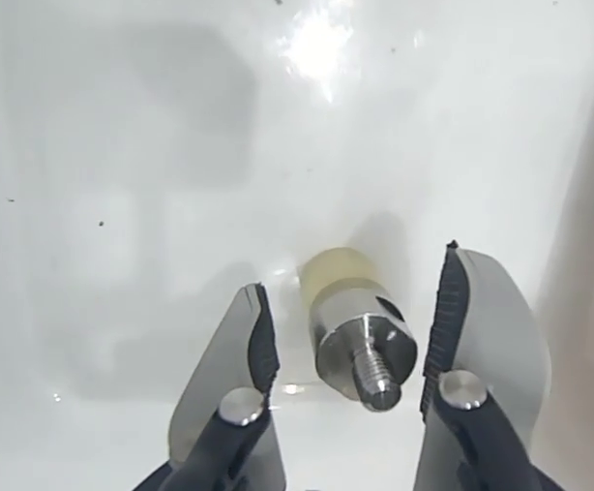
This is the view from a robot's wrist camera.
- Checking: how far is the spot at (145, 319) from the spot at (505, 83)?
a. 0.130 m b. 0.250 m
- a
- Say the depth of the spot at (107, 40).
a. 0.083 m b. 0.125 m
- b
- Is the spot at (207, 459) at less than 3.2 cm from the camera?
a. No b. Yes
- a
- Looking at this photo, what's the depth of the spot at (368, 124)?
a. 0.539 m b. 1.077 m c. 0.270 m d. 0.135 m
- d
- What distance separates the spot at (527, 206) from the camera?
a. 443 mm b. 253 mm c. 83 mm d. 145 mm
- d
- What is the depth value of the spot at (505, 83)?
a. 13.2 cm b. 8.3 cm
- a
